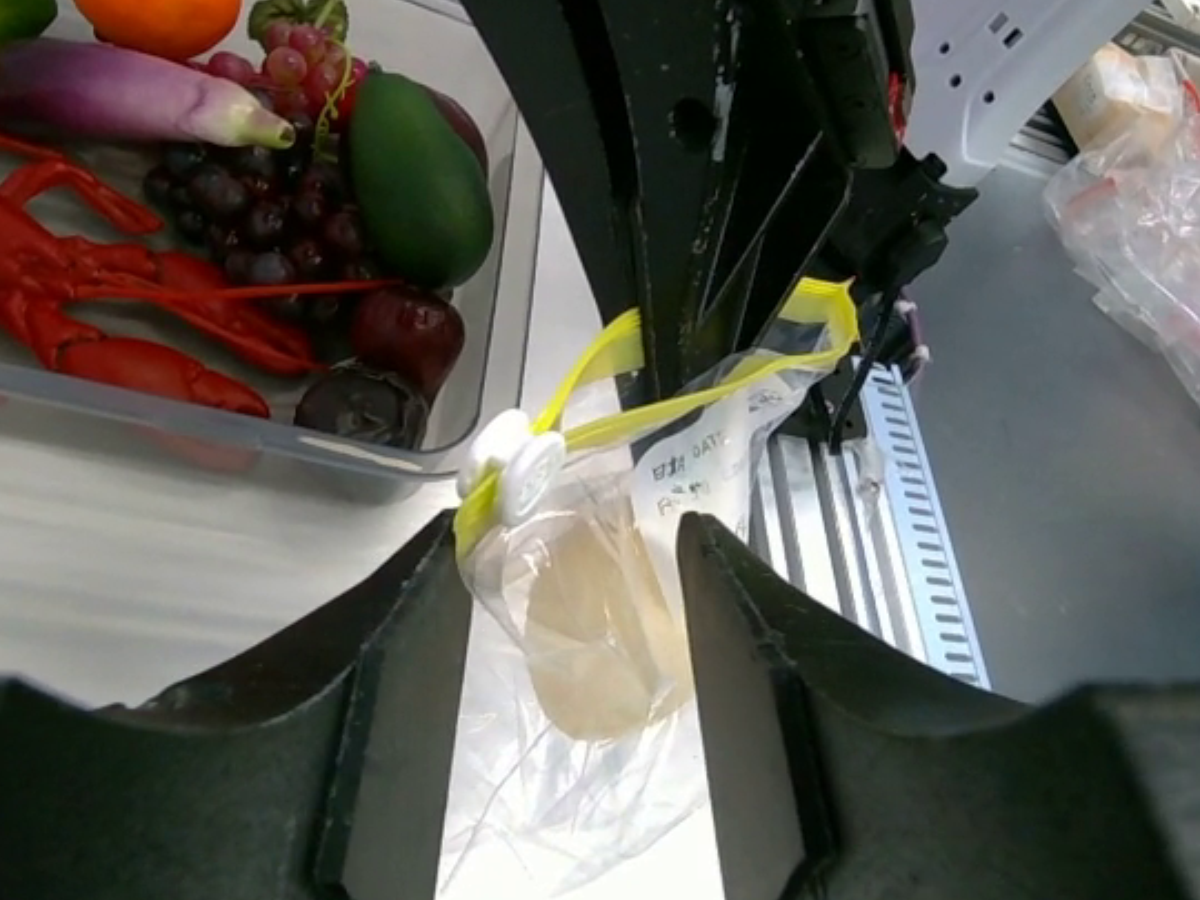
- Moving sideways at a steady speed, the green avocado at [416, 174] would exit the picture quickest by heading which way, right or left?
= left
- Suppose a fan blew on the green avocado from the side that faces away from the centre of the picture. Which way would it get pushed, right or left?
= right
